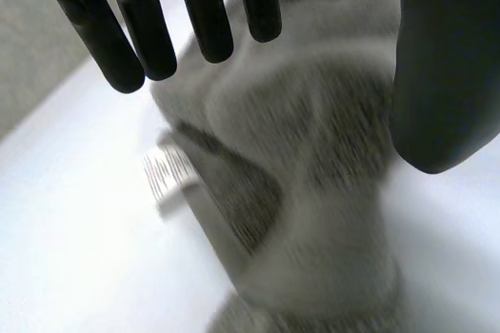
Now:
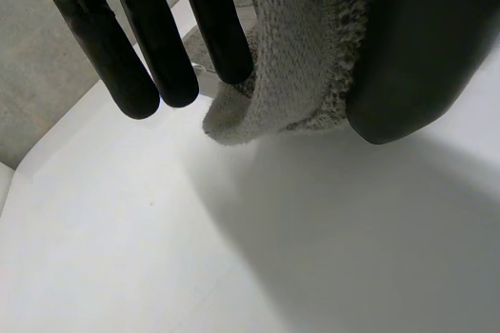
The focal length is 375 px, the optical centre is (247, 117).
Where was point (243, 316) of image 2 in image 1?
out of view
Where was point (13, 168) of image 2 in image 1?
out of view
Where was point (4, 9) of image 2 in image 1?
out of view
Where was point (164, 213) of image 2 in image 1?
out of view
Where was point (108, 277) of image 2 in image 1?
out of view
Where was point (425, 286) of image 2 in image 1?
out of view
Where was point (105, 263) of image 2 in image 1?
out of view
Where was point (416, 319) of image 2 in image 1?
out of view
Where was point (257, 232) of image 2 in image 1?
out of view
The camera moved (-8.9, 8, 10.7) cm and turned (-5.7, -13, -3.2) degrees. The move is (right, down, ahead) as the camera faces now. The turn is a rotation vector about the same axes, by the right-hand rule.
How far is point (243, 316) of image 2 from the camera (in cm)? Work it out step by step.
Same point in image 1: out of view, so can't triangulate
Depth ≈ 14.6 cm
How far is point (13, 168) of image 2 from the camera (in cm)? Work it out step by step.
Same point in image 1: out of view, so can't triangulate
Depth ≈ 62.8 cm
